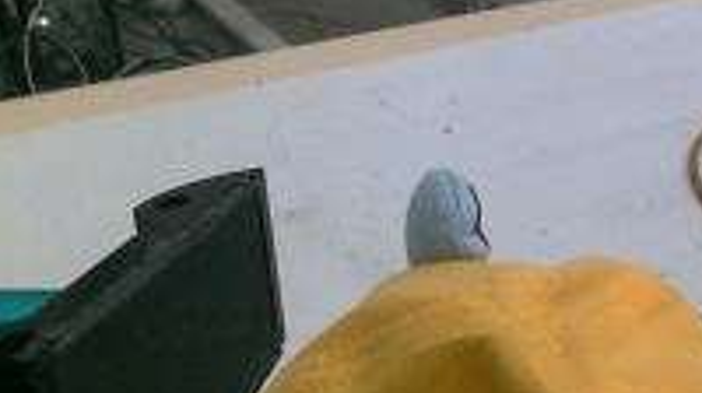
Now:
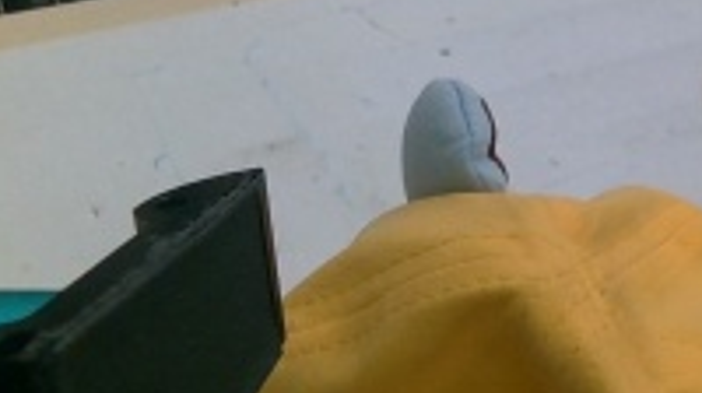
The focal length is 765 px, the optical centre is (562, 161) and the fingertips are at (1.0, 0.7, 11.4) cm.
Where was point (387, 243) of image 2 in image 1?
[392, 300]
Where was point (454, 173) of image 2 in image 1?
[446, 246]
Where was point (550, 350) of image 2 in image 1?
[512, 383]
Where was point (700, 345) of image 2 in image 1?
[637, 383]
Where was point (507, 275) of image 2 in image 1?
[483, 325]
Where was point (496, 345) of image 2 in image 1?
[473, 381]
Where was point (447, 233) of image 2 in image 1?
[438, 292]
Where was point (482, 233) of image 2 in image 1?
[465, 293]
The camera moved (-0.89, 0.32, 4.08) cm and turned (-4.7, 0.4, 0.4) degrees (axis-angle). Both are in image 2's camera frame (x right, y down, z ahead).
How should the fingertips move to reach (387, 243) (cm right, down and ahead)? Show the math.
Same point in image 1: (392, 300)
Lens distortion: small
Corrected for the turn = (392, 300) rotated by (4.7, -0.4, -0.4) degrees = (389, 237)
Parallax in y = 237 - 243 = -6 px, too small to triangulate
Depth by eye: about 14.3 cm
Right of the camera = (x - centre x) * depth / focal length = (387 - 562) * 14.3 / 765 = -3.3 cm
Down from the camera = (y - centre y) * depth / focal length = (243 - 161) * 14.3 / 765 = 1.5 cm
From the fingertips = (right, down, depth) - fingertips = (-3.3, 1.5, 14.3) - (1.0, 0.7, 11.4) = (-4.3, 0.8, 2.9) cm
Would closing now pinch that exact spot? no
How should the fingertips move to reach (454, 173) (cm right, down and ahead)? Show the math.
Same point in image 1: (446, 246)
Lens distortion: small
Corrected for the turn = (446, 246) rotated by (4.7, -0.4, -0.4) degrees = (442, 184)
Parallax in x = 442 - 454 = -12 px
Pixels from centre = 442 - 562 = -120 px
Depth = (focal length * move right - pixels from centre * move ahead) / parallax = (765 * (-0.89) - (-120) * 4.08) / (-12) = (-680.85 - (-489.6)) / (-12) = -191.25 / (-12) = 15.9 cm
Right of the camera = (x - centre x) * depth / focal length = (454 - 562) * 15.9 / 765 = -2.2 cm
Down from the camera = (y - centre y) * depth / focal length = (173 - 161) * 15.9 / 765 = 0.2 cm
From the fingertips = (right, down, depth) - fingertips = (-2.2, 0.2, 15.9) - (1.0, 0.7, 11.4) = (-3.2, -0.5, 4.5) cm
Would closing now pinch that exact spot? no
